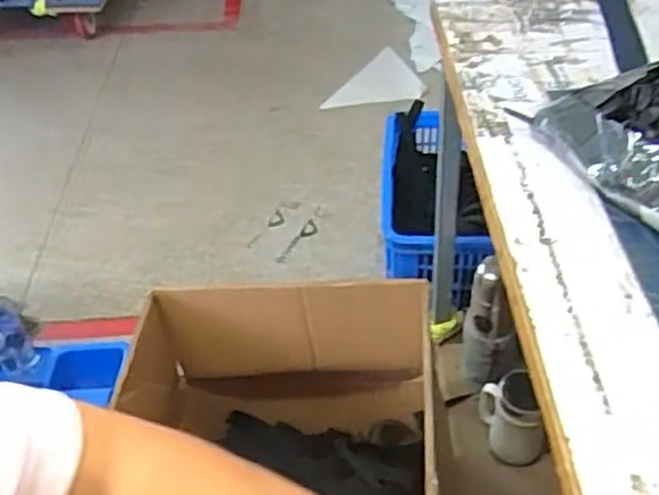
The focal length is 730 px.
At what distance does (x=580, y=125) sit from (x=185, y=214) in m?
1.27

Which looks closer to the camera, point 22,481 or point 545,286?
point 22,481

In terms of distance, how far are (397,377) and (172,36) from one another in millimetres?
1718

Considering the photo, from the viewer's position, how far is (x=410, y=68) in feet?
7.22

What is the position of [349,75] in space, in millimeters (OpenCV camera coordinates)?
(67, -510, 2170)

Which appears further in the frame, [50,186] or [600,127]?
[50,186]

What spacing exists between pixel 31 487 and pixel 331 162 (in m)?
1.65

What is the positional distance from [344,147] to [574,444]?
1536mm

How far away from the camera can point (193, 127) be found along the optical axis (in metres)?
1.98

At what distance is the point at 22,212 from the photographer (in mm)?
1845

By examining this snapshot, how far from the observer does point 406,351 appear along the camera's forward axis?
0.94 meters

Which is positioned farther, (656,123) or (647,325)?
(656,123)

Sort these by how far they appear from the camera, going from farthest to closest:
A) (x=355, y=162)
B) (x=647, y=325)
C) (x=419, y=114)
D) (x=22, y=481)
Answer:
(x=355, y=162) → (x=419, y=114) → (x=647, y=325) → (x=22, y=481)

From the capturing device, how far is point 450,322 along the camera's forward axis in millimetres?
1195

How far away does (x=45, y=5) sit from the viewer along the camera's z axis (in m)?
2.24

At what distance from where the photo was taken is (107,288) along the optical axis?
5.328ft

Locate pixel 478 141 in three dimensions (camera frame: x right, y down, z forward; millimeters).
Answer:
(144, -101, 687)

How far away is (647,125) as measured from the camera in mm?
593

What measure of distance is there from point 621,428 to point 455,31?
541 millimetres

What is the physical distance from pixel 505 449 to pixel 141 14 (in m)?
2.10

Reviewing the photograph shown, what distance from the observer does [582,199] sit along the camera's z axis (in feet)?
1.98

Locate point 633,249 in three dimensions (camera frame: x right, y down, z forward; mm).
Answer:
(240, 1, 553)

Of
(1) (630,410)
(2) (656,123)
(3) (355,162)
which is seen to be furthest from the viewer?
(3) (355,162)
